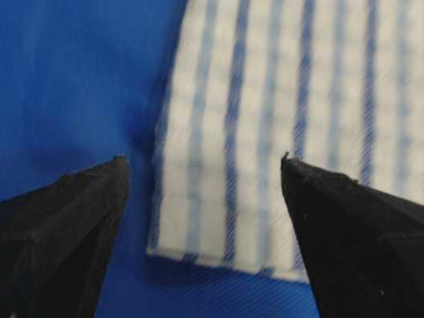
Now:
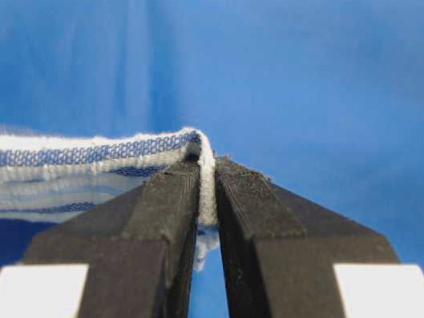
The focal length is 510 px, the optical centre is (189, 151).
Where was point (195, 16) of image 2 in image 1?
out of view
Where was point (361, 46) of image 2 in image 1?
out of view
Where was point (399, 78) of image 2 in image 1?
out of view
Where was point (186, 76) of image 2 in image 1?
out of view
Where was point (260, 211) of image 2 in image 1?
on the gripper
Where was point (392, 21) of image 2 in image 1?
out of view
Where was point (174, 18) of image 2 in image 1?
out of view
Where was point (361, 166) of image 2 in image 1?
out of view
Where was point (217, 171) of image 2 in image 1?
on the gripper
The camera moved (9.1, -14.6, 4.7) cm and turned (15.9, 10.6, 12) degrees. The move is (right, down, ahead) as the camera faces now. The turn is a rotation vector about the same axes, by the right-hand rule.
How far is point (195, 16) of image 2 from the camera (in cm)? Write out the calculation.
In image 1: out of view, so can't triangulate
Depth ~ 34.2 cm
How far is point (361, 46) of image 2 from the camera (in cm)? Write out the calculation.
In image 1: out of view, so can't triangulate
Depth ~ 36.3 cm
